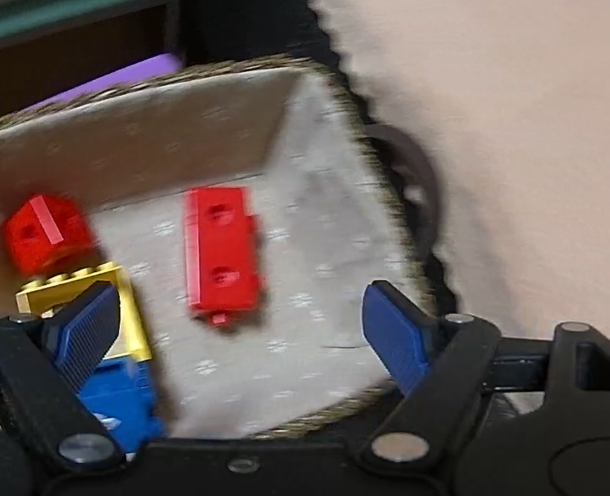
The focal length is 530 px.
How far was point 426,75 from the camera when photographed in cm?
26.3

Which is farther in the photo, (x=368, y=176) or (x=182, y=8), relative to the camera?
(x=182, y=8)

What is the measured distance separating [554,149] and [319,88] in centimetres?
13.4

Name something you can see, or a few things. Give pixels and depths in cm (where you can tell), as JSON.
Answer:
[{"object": "yellow frame block", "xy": [77, 291]}, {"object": "smaller red block", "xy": [48, 234], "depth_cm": 27.2}, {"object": "long red block", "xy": [223, 255], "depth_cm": 30.0}, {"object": "woven basket", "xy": [367, 163], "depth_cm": 28.0}, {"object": "blue block", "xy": [123, 398], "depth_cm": 23.1}]

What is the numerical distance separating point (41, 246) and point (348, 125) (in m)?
0.18

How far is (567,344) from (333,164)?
0.715 ft

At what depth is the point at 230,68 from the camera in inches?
10.87

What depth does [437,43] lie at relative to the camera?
0.871 feet

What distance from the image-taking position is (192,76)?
10.67 inches

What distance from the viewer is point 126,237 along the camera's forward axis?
1.068 feet

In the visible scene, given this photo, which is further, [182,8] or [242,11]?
[182,8]

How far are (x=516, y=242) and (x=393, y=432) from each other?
8.02 inches

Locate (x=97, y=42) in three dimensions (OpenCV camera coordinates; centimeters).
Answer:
(-18.3, -18.0, 42.1)

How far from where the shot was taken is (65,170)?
0.912ft

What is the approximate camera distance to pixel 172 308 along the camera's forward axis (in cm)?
32.1

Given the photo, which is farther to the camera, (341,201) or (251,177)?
(251,177)

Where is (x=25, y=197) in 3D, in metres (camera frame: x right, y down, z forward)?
(-0.161, -0.026, 0.278)

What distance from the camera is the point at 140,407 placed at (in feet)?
0.75
